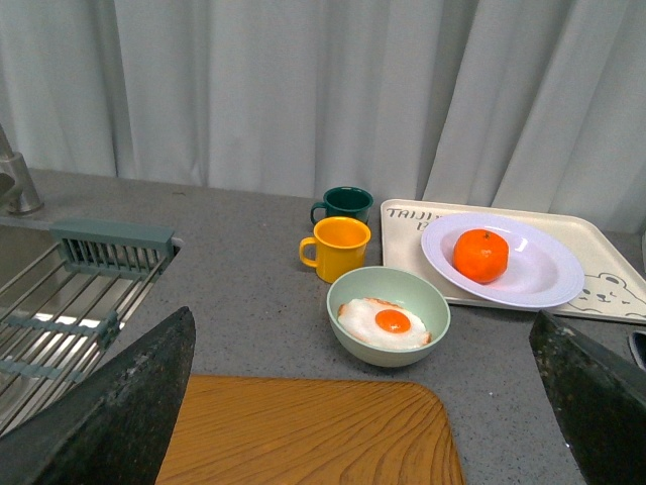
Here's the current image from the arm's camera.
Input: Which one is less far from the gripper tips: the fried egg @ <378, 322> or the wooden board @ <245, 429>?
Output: wooden board
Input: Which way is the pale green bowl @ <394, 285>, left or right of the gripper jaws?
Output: right
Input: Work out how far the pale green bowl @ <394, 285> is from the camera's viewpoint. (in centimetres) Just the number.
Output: 49.0
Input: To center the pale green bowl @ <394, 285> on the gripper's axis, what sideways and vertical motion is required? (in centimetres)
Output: 7.7 to the right; 21.7 down
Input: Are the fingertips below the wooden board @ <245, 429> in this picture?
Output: no
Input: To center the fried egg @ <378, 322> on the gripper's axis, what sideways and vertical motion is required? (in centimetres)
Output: 5.2 to the right; 23.2 down
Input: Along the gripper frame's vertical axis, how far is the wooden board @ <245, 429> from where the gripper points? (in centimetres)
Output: 24.5 down
